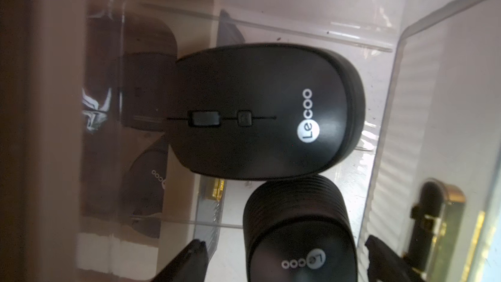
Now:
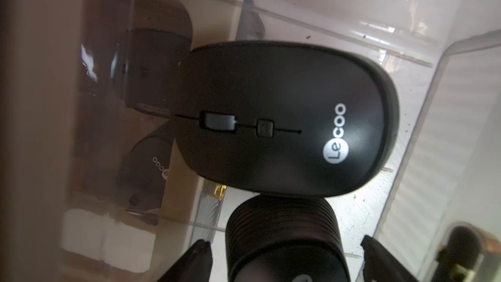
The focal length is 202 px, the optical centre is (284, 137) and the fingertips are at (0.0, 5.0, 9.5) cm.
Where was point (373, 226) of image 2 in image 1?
[362, 205]
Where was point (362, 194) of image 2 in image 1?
[351, 178]
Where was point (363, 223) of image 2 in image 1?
[354, 203]
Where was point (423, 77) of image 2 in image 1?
[385, 61]
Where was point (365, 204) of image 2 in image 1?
[354, 186]
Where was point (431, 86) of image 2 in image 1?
[393, 68]
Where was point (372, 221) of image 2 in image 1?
[361, 200]
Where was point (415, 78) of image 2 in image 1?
[378, 63]
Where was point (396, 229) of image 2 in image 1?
[381, 203]
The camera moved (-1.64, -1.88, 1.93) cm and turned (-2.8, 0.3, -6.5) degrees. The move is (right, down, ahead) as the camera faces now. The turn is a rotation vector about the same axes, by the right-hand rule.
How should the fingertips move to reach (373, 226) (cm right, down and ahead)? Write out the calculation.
Match in image 1: (362, 205)
Lens distortion: small
With the camera's turn undone = (362, 205) rotated by (2.8, -0.3, 6.5) degrees = (352, 202)
Parallax in y = 202 − 226 = -24 px
Pixels from centre = 202 − 137 = 65 px
Depth = (focal length × move down − pixels from centre × move ahead) / parallax = (202 × (-1.88) − 65 × 1.93) / (-24) = (-379.76 − 125.45) / (-24) = -505.21 / (-24) = 21.1 cm
Right of the camera ≈ 9.3 cm
Down from the camera ≈ 8.7 cm
From the fingertips = (right, down, depth) − fingertips = (9.3, 8.7, 21.1) − (0.0, 5.0, 9.5) = (9.3, 3.7, 11.6) cm
Is that point where the fingertips would close? no
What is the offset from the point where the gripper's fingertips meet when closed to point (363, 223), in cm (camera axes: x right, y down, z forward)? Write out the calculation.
Match in image 1: (354, 203)
Lens distortion: small
With the camera's turn undone = (354, 203) rotated by (2.8, -0.3, 6.5) degrees = (345, 199)
Parallax in y = 199 − 223 = -24 px
Pixels from centre = 199 − 137 = 62 px
Depth = (focal length × move down − pixels from centre × move ahead) / parallax = (202 × (-1.88) − 62 × 1.93) / (-24) = (-379.76 − 119.66) / (-24) = -499.42 / (-24) = 20.8 cm
Right of the camera ≈ 8.2 cm
Down from the camera ≈ 8.3 cm
From the fingertips = (right, down, depth) − fingertips = (8.2, 8.3, 20.8) − (0.0, 5.0, 9.5) = (8.2, 3.3, 11.3) cm
Is that point where the fingertips would close? no
